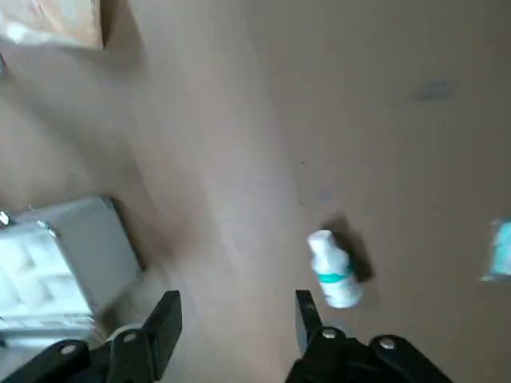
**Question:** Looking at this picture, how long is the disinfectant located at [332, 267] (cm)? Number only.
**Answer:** 10.6

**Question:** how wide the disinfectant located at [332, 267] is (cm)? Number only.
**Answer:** 4.4

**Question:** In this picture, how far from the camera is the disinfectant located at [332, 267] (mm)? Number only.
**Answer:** 391

